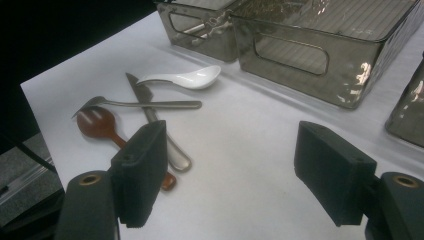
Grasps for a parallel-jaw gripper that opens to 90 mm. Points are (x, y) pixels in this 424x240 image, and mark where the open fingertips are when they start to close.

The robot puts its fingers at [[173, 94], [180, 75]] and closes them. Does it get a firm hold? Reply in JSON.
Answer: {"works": true}

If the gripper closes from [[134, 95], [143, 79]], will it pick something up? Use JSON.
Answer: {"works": false, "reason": "off_balance"}

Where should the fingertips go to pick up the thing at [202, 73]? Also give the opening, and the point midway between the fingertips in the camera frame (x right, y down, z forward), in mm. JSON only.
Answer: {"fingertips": [[193, 70], [210, 96]], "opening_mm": 67, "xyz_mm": [-13, -51, 291]}

